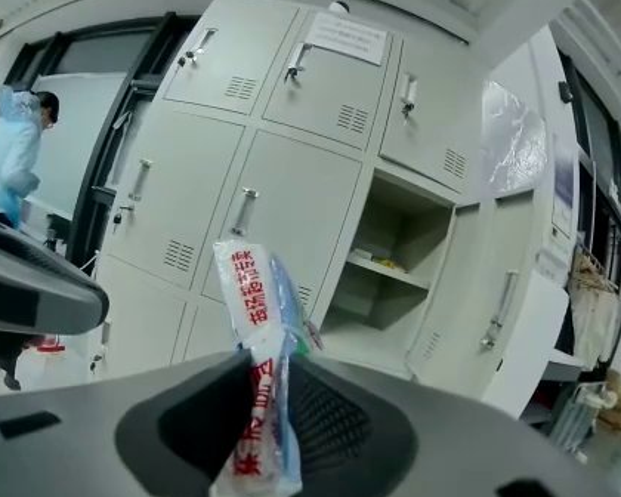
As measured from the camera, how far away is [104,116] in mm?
1099

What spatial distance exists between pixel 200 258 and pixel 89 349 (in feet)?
1.663

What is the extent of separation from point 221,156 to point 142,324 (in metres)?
0.488

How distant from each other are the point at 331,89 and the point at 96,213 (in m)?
1.699

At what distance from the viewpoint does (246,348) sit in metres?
0.110

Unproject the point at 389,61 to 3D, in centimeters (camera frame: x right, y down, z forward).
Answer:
(24.0, -51.4, 51.1)

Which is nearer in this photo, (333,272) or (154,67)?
(333,272)

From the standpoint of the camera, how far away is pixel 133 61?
1.040 m

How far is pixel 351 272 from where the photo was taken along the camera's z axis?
94.8 cm

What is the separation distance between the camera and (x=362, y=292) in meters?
0.956

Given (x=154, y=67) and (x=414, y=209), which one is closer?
(x=414, y=209)

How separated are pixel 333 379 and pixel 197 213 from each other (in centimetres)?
50.0

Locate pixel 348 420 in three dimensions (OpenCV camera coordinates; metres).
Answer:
(0.015, 0.059, 0.067)

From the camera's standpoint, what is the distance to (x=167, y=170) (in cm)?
46.7

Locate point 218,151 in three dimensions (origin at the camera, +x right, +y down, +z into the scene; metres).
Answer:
(-0.216, -0.235, 0.478)

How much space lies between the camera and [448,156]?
20.98 inches

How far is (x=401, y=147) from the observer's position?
51.4 cm

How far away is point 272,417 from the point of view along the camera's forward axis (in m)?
0.099

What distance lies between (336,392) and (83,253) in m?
1.965

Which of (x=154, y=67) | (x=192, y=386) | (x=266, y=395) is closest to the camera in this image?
(x=192, y=386)

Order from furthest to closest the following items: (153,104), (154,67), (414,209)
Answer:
1. (154,67)
2. (414,209)
3. (153,104)

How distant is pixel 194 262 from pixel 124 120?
1486 mm

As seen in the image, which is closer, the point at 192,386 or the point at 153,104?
the point at 192,386
